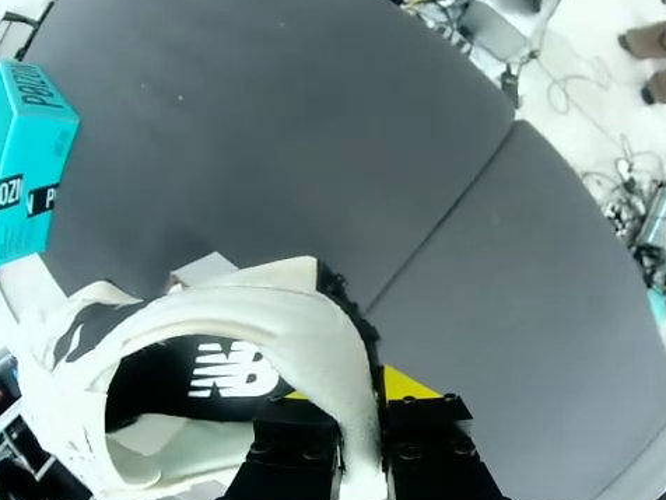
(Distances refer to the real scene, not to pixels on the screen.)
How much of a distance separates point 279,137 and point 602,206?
4.834ft

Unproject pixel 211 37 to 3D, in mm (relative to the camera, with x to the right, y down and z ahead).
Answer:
(-176, -291, 305)

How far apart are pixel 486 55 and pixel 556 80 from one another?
0.434 meters

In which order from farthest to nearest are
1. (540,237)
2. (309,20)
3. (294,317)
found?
(540,237)
(309,20)
(294,317)

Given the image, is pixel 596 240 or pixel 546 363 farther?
pixel 546 363

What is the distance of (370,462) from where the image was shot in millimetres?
78

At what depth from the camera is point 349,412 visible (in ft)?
0.265

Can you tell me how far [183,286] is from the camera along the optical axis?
268mm

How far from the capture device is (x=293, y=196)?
33.7cm

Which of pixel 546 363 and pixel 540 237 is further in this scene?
pixel 546 363

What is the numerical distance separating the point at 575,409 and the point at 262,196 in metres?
0.665

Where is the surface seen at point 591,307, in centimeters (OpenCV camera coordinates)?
(40.3, 8.9, 32.7)

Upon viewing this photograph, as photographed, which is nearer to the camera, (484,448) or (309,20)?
(309,20)

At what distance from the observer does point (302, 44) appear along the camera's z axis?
11.83 inches

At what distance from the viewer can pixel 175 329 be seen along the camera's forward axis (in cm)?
9.2

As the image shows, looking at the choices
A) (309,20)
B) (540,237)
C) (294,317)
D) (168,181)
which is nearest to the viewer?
(294,317)

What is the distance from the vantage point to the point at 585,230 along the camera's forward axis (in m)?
0.308

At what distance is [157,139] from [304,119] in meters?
0.212

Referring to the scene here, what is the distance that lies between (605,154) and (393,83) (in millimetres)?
1388

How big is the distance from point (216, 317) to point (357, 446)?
0.063 meters

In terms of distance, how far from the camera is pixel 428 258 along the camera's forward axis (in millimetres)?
337

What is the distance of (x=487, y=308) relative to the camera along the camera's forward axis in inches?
13.46

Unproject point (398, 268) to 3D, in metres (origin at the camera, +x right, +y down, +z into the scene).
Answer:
(0.076, 0.021, 0.342)
